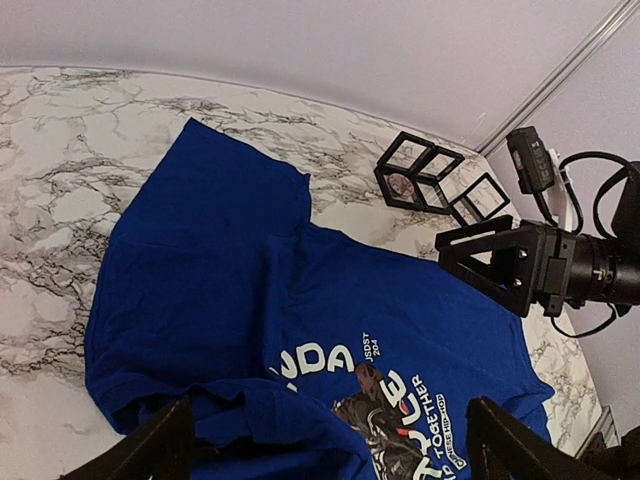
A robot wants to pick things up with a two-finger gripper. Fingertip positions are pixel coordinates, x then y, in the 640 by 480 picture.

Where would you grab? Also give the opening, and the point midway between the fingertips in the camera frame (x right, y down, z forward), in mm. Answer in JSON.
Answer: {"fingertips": [[525, 384], [537, 416]], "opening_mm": 55, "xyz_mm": [295, 222, 390]}

